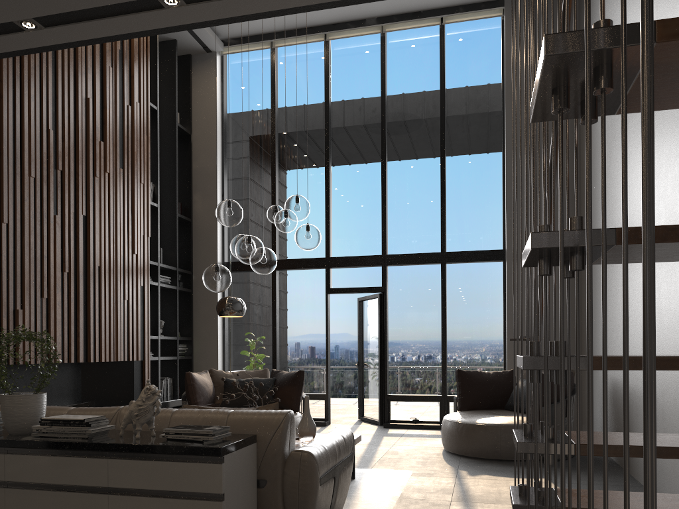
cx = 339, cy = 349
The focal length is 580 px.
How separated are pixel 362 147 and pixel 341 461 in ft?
21.1

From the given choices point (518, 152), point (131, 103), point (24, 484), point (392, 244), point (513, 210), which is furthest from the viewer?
point (392, 244)

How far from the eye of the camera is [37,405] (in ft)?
9.79

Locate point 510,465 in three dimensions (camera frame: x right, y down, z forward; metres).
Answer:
(1.65, 1.13, 5.60)

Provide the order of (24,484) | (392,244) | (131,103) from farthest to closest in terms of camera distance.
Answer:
(392,244)
(131,103)
(24,484)

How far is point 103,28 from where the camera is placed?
2.73m

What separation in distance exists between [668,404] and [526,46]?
3324mm

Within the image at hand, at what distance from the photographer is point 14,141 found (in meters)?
5.43

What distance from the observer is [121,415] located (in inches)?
124

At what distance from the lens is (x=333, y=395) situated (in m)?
26.8

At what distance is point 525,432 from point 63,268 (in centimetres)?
571

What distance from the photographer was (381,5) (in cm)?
813

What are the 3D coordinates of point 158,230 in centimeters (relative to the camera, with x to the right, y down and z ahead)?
(-253, -166, 809)

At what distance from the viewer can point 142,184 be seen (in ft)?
24.4

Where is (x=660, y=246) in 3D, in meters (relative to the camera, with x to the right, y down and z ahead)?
(0.55, -0.18, 1.00)

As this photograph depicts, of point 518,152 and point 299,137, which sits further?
point 299,137

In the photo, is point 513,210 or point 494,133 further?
point 494,133

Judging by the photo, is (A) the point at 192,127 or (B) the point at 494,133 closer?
(B) the point at 494,133

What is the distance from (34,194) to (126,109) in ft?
6.75

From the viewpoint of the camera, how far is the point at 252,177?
9107 mm

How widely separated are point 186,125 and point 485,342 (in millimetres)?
5654

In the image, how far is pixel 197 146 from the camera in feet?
29.6

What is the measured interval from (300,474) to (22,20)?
2.50 metres
